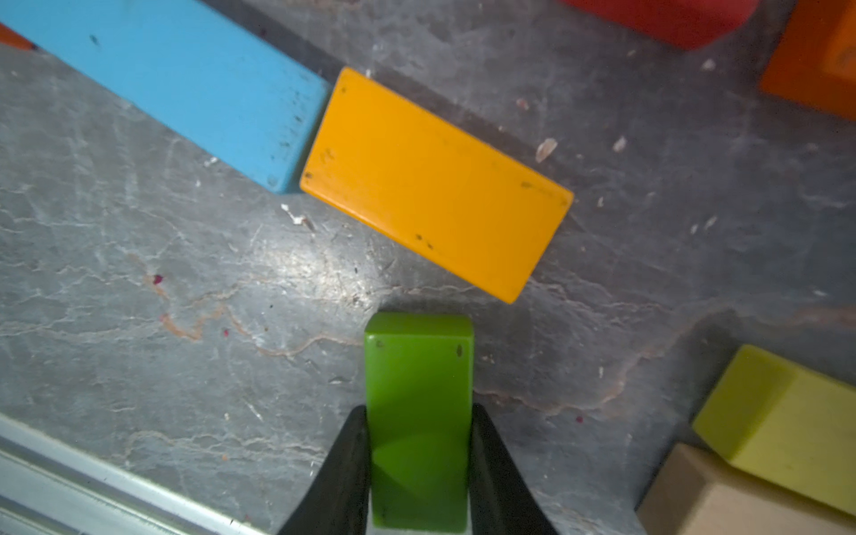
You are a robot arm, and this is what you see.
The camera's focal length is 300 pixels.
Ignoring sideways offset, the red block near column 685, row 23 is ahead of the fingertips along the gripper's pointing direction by 1.8 cm.
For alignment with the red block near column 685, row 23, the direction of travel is right.
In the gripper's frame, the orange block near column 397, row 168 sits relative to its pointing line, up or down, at 7.4 cm up.
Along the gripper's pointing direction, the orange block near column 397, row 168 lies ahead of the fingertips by 1.0 cm.
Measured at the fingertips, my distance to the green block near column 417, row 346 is 3.3 cm.
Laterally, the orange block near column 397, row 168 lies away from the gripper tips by 0.6 cm left.
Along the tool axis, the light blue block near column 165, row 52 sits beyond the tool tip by 2.2 cm.
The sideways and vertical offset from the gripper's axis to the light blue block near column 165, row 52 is 6.3 cm left and 9.7 cm up.
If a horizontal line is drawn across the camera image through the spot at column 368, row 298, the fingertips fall below it.
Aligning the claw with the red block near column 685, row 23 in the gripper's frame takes 5.8 cm right and 10.2 cm up.
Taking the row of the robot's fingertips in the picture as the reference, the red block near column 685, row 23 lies above it.
